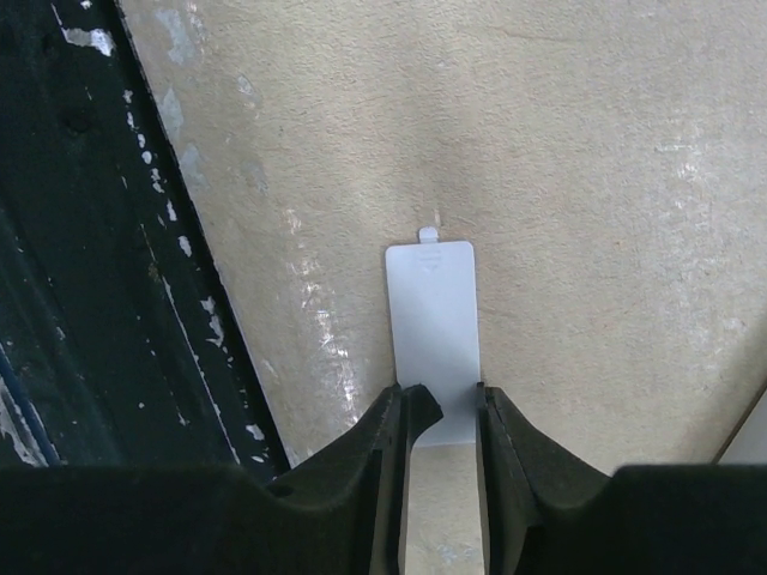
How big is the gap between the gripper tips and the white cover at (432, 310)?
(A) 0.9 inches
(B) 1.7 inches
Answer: A
